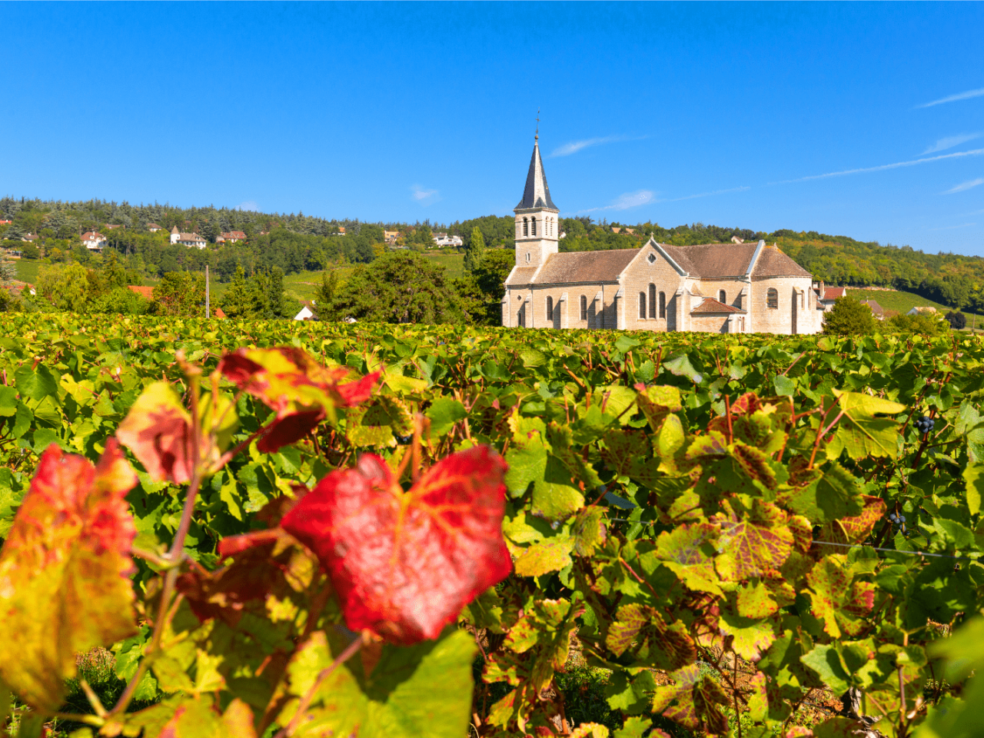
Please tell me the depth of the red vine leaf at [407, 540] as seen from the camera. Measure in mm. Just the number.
434
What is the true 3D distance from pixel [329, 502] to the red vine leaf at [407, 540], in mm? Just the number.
46
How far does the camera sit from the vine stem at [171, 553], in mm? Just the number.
434
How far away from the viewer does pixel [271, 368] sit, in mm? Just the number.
436
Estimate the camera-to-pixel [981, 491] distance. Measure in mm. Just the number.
460
